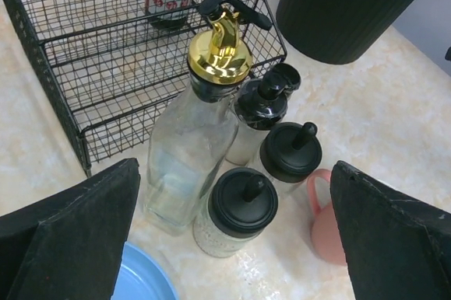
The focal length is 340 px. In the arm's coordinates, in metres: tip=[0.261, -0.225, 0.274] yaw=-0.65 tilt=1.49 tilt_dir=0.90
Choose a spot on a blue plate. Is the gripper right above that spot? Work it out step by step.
Blue plate: at (144, 292)
Where the gripper would land: (175, 281)
Error right in the picture ≈ -0.031 m
Error up in the picture ≈ -0.014 m
Picture right, in the arm's axes = (cos(yaw), sin(yaw)) = (cos(-0.65), sin(-0.65)) = (0.796, -0.605)
Picture up, in the arm's axes = (-sin(yaw), cos(yaw)) = (0.605, 0.796)
Move = error right × picture right + error up × picture up = -0.031 × (0.796, -0.605) + (-0.014) × (0.605, 0.796) = (-0.033, 0.008) m
New position = tip + move = (0.261, -0.225) + (-0.033, 0.008) = (0.228, -0.217) m
Length of the move = √((-0.033)² + 0.008²) = 0.034 m
Lined up (within 0.02 m)? 0.034 ≥ 0.02, so no
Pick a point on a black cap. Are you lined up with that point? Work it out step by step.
Black cap: at (243, 204)
Where the gripper would land: (175, 281)
Error right in the picture ≈ 0.045 m
Error up in the picture ≈ 0.045 m
Picture right, in the arm's axes = (cos(yaw), sin(yaw)) = (cos(-0.65), sin(-0.65)) = (0.796, -0.605)
Picture up, in the arm's axes = (-sin(yaw), cos(yaw)) = (0.605, 0.796)
Move = error right × picture right + error up × picture up = 0.045 × (0.796, -0.605) + 0.045 × (0.605, 0.796) = (0.063, 0.009) m
New position = tip + move = (0.261, -0.225) + (0.063, 0.009) = (0.324, -0.216) m
Length of the move = √(0.063² + 0.009²) = 0.064 m
Lined up (within 0.02 m)? 0.064 ≥ 0.02, so no
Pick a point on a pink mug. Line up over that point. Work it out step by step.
Pink mug: at (325, 236)
Where the gripper would land: (175, 281)
Error right in the picture ≈ 0.157 m
Error up in the picture ≈ 0.044 m
Picture right, in the arm's axes = (cos(yaw), sin(yaw)) = (cos(-0.65), sin(-0.65)) = (0.796, -0.605)
Picture up, in the arm's axes = (-sin(yaw), cos(yaw)) = (0.605, 0.796)
Move = error right × picture right + error up × picture up = 0.157 × (0.796, -0.605) + 0.044 × (0.605, 0.796) = (0.152, -0.060) m
New position = tip + move = (0.261, -0.225) + (0.152, -0.060) = (0.413, -0.285) m
Length of the move = √(0.152² + (-0.060)²) = 0.163 m
Already lined up (within 0.02 m)? 0.163 ≥ 0.02, so no
